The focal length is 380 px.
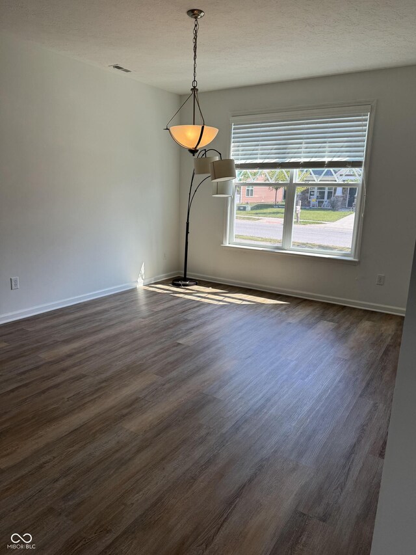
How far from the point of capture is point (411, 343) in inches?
28.9

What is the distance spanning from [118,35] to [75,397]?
10.2 feet

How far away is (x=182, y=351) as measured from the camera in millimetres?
3348

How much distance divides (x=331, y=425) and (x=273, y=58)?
3566 mm

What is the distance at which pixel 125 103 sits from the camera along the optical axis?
486cm

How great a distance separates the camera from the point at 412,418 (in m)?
0.74

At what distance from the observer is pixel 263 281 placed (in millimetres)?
5465

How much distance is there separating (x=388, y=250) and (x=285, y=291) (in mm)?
1429

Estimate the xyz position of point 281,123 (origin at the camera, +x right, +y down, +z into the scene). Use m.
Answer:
(0.95, -2.00, 4.95)

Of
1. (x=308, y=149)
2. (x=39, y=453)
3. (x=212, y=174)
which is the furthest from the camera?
(x=308, y=149)

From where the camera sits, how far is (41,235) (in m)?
4.14

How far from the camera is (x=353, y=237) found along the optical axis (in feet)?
15.3

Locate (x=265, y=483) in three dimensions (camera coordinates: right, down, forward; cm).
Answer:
(28, 101, 186)

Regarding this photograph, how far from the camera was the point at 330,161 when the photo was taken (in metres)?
4.66

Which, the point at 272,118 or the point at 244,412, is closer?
the point at 244,412

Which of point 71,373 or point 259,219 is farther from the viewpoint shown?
point 259,219

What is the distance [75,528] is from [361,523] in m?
1.21

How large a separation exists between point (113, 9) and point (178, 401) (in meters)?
2.95

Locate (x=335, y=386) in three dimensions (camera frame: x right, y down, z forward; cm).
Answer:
(95, 81, 284)

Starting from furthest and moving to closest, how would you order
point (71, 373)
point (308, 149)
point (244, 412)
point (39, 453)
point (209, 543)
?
1. point (308, 149)
2. point (71, 373)
3. point (244, 412)
4. point (39, 453)
5. point (209, 543)

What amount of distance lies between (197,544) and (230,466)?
483 millimetres

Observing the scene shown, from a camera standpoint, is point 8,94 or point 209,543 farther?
point 8,94

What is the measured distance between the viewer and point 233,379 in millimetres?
2883
